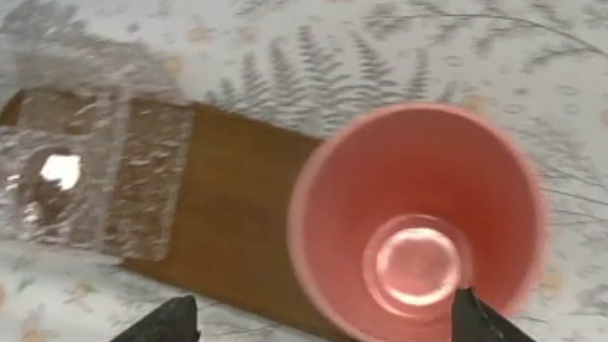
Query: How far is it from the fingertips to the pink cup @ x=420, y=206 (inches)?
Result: Roughly 8.7 in.
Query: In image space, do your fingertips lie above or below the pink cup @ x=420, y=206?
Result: Below.
